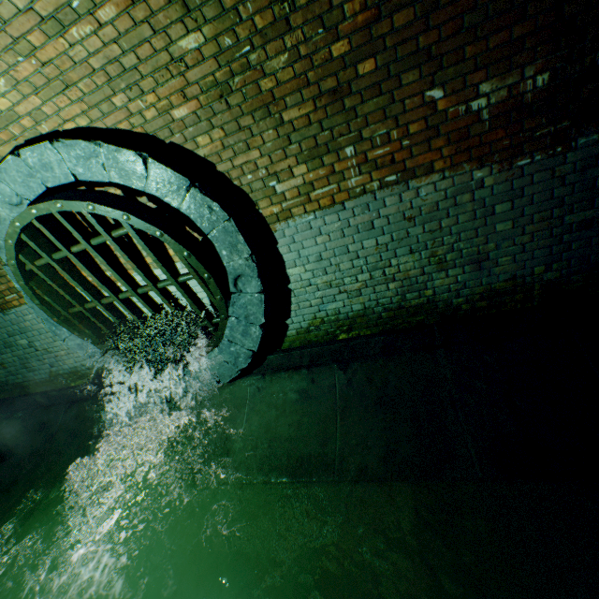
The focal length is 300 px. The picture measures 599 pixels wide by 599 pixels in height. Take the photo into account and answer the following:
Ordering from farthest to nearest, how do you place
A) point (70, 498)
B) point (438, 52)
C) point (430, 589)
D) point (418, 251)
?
point (70, 498), point (418, 251), point (438, 52), point (430, 589)

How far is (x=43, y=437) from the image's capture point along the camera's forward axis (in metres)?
5.15

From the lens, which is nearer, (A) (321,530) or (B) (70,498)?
(A) (321,530)

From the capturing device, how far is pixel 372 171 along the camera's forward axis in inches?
112

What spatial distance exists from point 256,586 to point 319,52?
4316mm

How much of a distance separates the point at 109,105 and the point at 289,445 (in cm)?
379

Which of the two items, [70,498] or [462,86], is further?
[70,498]

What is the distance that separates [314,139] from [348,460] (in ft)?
10.2

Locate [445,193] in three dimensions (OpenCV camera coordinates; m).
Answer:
(1.39, -1.01, 2.84)

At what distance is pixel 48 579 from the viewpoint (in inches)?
123

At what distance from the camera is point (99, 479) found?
3.96 meters

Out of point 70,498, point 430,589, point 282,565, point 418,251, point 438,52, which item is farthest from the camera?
point 70,498

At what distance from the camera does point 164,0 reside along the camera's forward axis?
206 cm

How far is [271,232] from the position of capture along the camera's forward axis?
333cm

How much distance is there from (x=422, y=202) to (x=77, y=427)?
615cm

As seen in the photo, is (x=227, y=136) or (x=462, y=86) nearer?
(x=462, y=86)

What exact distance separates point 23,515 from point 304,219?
5.40 meters

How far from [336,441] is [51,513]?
12.8 ft

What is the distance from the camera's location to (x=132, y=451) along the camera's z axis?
4.18 metres

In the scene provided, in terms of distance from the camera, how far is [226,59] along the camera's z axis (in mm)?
2379

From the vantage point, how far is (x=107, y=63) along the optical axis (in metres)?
2.38

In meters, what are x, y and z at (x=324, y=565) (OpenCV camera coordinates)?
(0.20, 2.16, 2.43)

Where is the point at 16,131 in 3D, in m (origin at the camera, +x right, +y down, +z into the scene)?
(-2.67, -1.58, 2.82)
